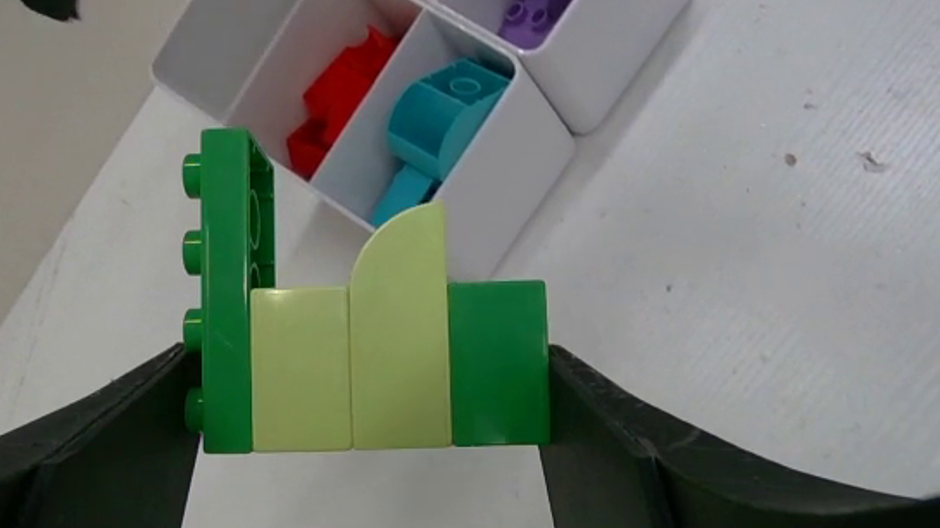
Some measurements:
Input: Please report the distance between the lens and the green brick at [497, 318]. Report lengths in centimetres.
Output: The camera is 12.8 centimetres from the green brick at [497, 318].
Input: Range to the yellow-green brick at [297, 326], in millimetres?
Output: Estimated at 128 millimetres.
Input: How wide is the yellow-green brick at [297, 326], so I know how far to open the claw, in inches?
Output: 0.7 inches wide.
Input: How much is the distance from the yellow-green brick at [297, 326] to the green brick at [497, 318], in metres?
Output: Roughly 0.038 metres in a straight line.
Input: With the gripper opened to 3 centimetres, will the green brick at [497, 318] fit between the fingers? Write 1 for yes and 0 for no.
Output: 1
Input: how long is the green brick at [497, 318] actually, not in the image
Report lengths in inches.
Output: My estimate is 1.2 inches.
